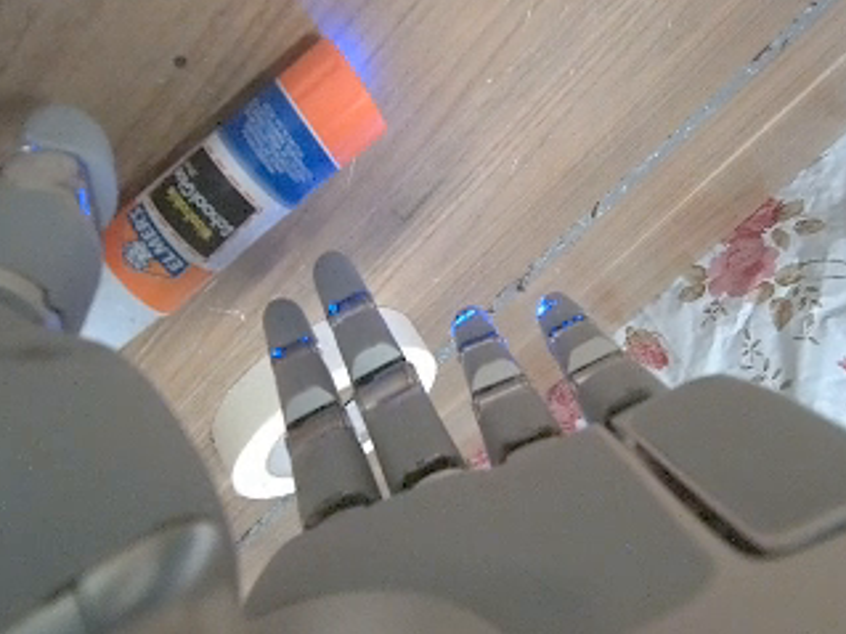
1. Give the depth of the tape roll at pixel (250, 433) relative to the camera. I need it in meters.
0.255 meters or so.
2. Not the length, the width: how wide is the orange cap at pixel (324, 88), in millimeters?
Around 17 millimeters, I'd say.
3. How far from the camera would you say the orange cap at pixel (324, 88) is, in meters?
0.147 meters.
